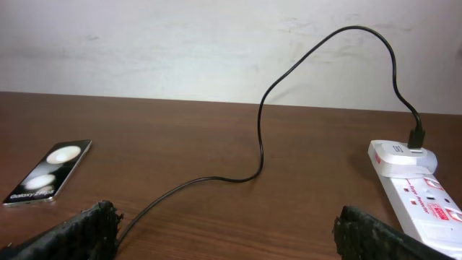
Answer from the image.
If I wanted my jaws lined up with the phone at (39, 188), how far would I slide sideways in metres? Tell me briefly.
Looks like 0.298 m to the left.
How far does the arm still need to advance before the fingertips are even with the phone at (39, 188) in metres? Tell me briefly.
Approx. 0.217 m.
